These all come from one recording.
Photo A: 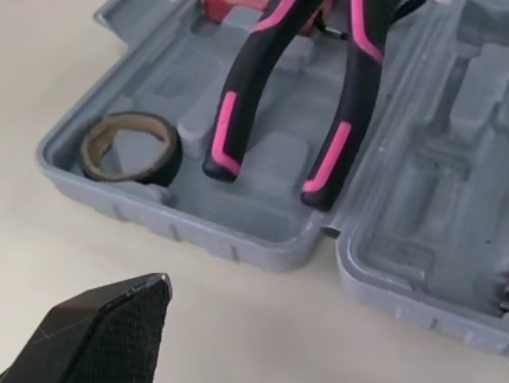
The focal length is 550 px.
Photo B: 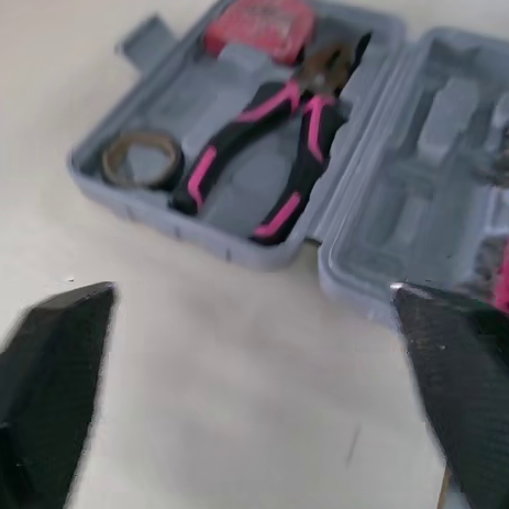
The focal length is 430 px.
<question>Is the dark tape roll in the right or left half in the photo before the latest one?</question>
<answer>left</answer>
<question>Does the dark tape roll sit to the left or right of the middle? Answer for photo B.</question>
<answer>left</answer>
